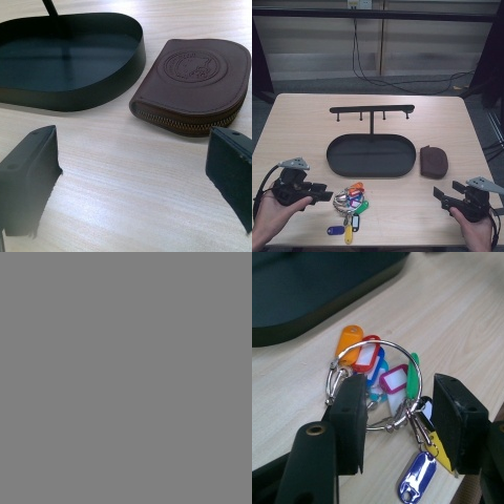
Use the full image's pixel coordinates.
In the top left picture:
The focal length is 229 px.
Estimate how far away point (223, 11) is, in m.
0.297
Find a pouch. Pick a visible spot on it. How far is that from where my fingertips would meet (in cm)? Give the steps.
Where the fingertips would meet: at (129, 139), depth ≈ 11.2 cm
Pouch: at (196, 83), depth ≈ 18.8 cm
Ahead = object depth − fingertip depth = 18.8 − 11.2 = 7.6 cm
Right of the fingertips ≈ 6.1 cm
Down from the fingertips ≈ -4.1 cm
Distance = √(ahead² + right² + down²) = √(7.6² + 6.1² + (-4.1)²) = 10.6 cm
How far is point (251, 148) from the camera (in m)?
0.077
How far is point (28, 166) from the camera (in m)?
0.069
